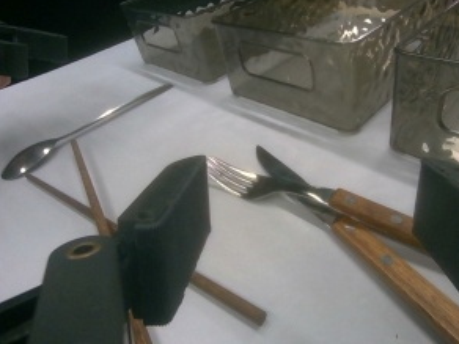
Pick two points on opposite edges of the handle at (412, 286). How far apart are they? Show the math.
Actual size ~ 1.3 cm
Endpoints: (404, 297), (421, 277)
Size in the image = sqrt((421 - 404)**2 + (297 - 277)**2) = 26 px
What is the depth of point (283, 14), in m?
0.379
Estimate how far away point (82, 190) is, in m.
0.268
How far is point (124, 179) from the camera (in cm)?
27.1
